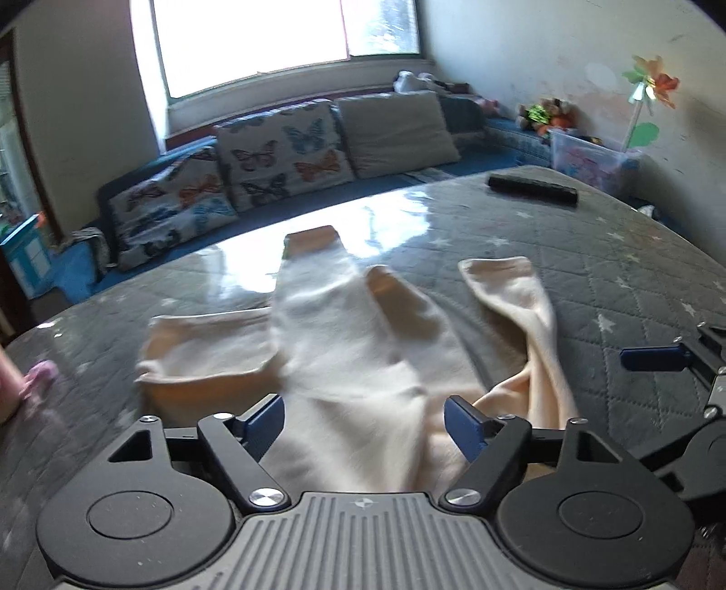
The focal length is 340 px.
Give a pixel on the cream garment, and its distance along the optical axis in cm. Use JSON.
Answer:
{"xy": [363, 344], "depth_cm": 27.0}

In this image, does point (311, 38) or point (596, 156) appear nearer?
point (596, 156)

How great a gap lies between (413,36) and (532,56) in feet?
4.178

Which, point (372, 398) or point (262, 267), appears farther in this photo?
point (262, 267)

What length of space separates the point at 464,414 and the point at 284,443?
0.129m

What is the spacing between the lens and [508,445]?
0.080m

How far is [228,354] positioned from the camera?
0.926 ft

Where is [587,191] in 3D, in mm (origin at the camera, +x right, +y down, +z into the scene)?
(415, -236, 499)

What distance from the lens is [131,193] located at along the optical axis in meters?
1.287

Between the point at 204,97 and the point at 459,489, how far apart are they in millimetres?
2587

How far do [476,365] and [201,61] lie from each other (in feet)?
8.915

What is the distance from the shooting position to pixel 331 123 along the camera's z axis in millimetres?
1505

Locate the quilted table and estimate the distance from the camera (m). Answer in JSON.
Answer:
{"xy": [612, 253], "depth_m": 0.338}

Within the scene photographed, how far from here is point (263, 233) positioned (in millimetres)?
465

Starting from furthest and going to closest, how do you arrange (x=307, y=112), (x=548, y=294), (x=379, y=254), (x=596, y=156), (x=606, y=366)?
(x=307, y=112), (x=596, y=156), (x=379, y=254), (x=548, y=294), (x=606, y=366)

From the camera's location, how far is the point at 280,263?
0.391 metres

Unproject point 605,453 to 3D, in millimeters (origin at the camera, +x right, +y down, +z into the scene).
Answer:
(66, 38, 71)

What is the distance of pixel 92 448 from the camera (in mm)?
207

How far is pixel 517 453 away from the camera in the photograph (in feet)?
0.250
